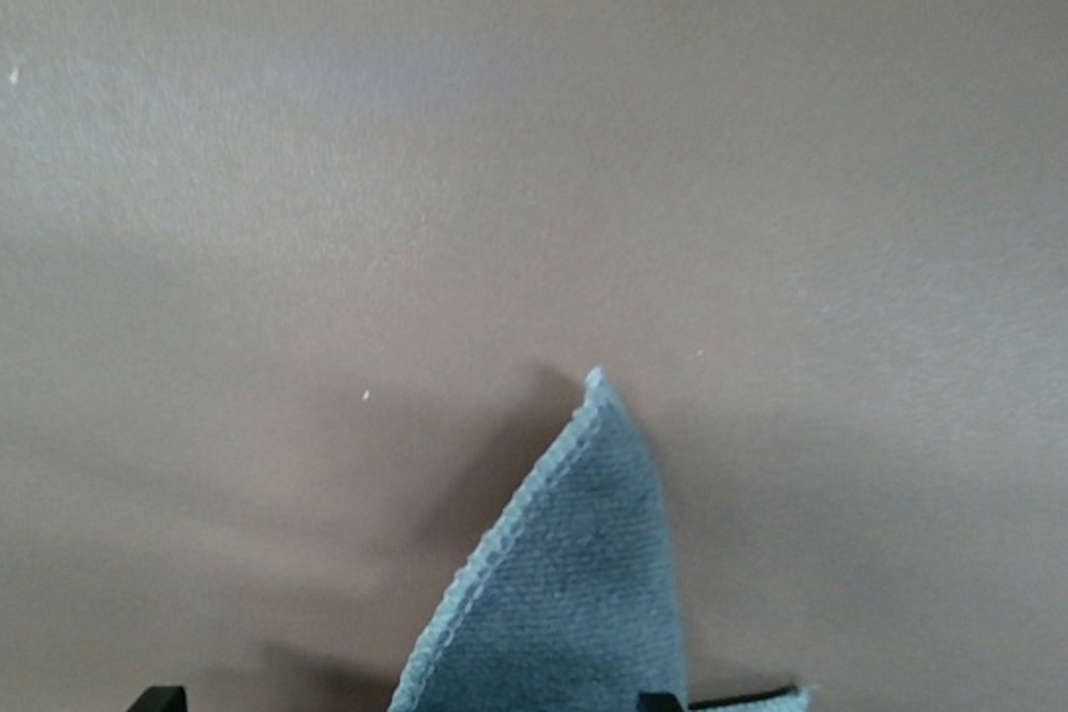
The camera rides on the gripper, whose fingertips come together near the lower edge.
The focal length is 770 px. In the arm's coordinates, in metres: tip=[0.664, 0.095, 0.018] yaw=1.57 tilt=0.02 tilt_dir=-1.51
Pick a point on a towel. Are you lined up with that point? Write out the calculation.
Towel: pixel (544, 643)
Spot straight below the gripper: (419, 706)
Offset right in the picture ≈ 0.027 m
Offset up in the picture ≈ 0.013 m
Picture right, in the arm's axes = (cos(yaw), sin(yaw)) = (cos(1.57), sin(1.57)) = (0.001, 1.000)
Picture up, in the arm's axes = (-sin(yaw), cos(yaw)) = (-1.000, 0.001)
Move = offset right · picture right + offset up · picture up = 0.027 · (0.001, 1.000) + 0.013 · (-1.000, 0.001) = (-0.013, 0.027) m
Goal = tip + move = (0.664, 0.095) + (-0.013, 0.027) = (0.651, 0.122) m
Distance to move = √((-0.013)² + 0.027²) = 0.030 m
Lined up (within 0.02 m)? 0.030 ≥ 0.02, so no
